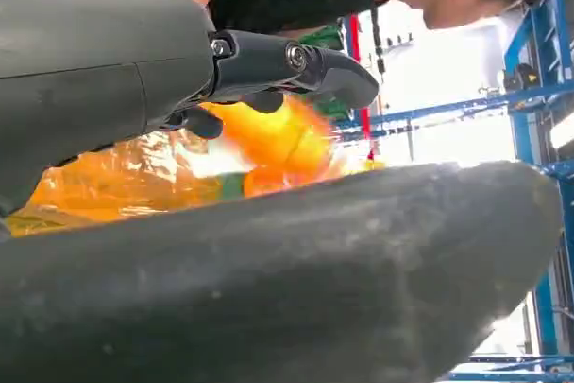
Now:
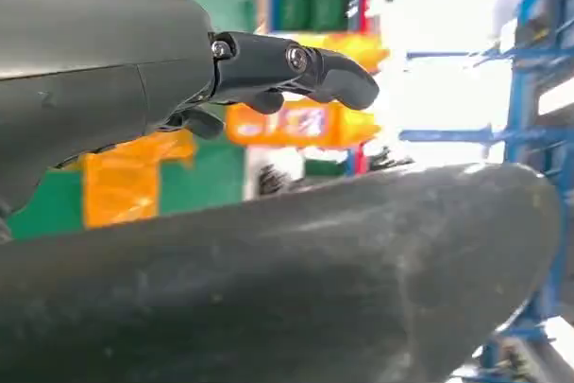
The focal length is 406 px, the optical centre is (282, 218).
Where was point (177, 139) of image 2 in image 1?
hidden
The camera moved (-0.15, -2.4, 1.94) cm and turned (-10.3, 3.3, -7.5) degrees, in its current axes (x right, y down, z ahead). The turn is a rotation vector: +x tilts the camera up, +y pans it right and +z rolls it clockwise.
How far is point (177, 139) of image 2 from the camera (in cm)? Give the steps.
Match in image 1: hidden, so can't triangulate
Depth ≈ 50.6 cm
